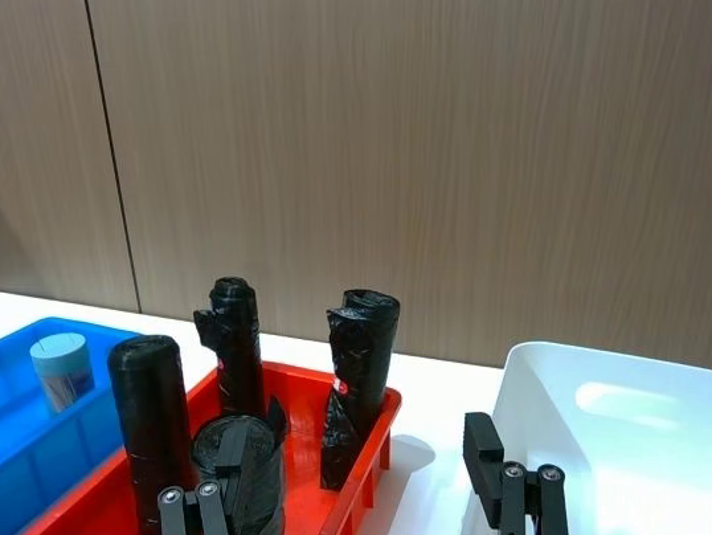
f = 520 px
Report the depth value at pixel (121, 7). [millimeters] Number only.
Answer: 597
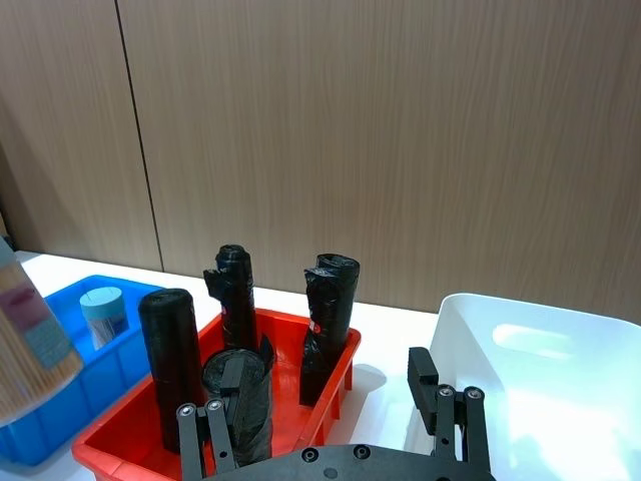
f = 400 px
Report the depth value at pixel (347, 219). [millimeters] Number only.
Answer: 609
